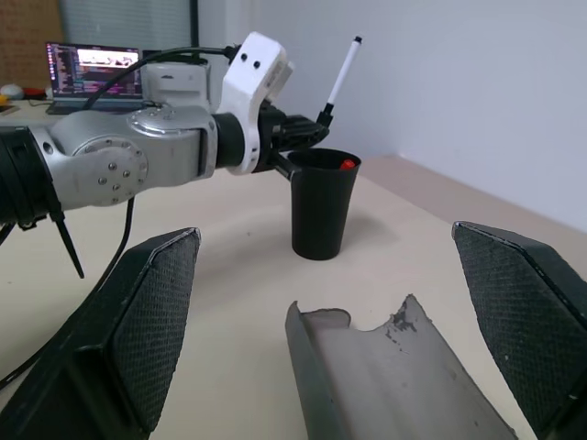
Question: what's the real distance the surface at x=180, y=308 to the surface at x=543, y=362
Roughly is fine.
Answer: Somewhere around 7 centimeters.

Question: Which is farther from the spot the photo was taken from, the surface at x=16, y=177 or the surface at x=392, y=376?
Answer: The surface at x=392, y=376, it's more distant.

Question: Tell me how far into the scene the surface at x=283, y=408 sits, measured from the camera. Roughly is fine.
Answer: Roughly 25 centimeters.

